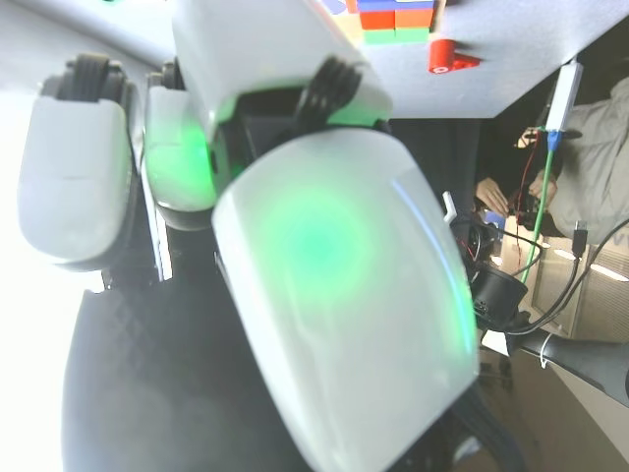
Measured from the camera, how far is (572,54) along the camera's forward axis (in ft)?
1.23
